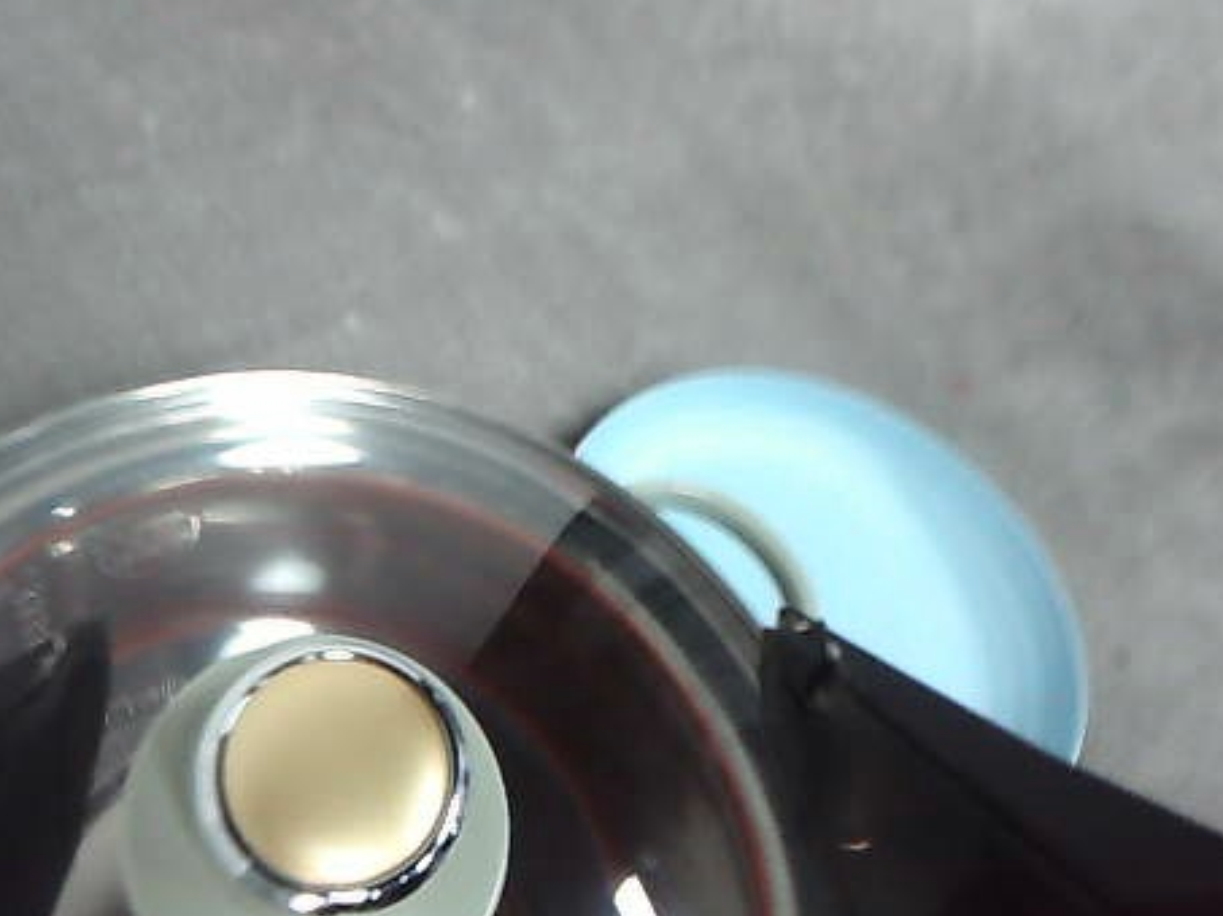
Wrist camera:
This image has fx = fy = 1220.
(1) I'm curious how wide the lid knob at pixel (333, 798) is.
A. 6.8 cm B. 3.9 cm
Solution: B. 3.9 cm
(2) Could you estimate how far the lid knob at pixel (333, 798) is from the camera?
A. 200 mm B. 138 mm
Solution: A. 200 mm
